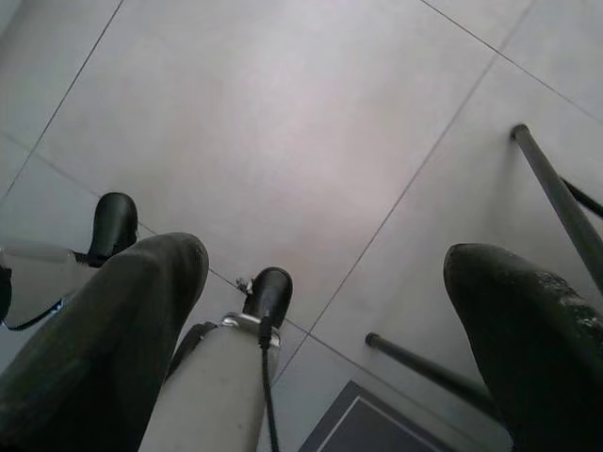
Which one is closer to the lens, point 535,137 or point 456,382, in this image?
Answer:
point 456,382
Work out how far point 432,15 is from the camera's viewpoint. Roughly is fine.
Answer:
24in
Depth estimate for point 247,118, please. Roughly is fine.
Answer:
25in
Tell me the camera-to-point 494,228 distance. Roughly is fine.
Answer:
25in
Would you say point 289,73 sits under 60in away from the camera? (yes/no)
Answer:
yes
